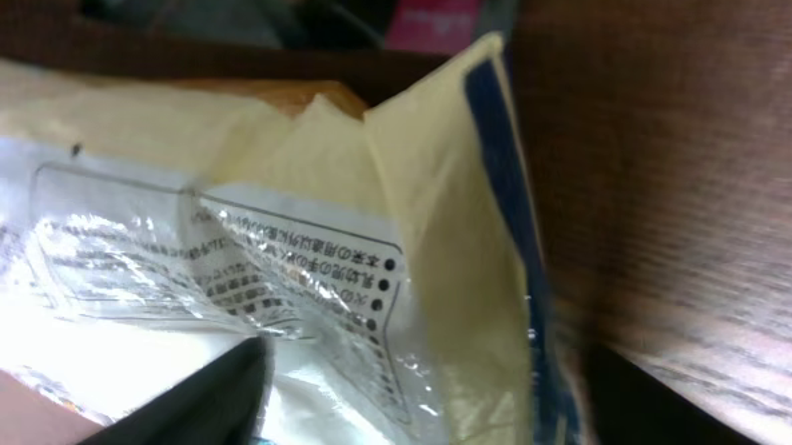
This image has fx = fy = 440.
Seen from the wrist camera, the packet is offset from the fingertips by 37 mm left.
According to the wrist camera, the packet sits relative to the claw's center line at 35 mm up.
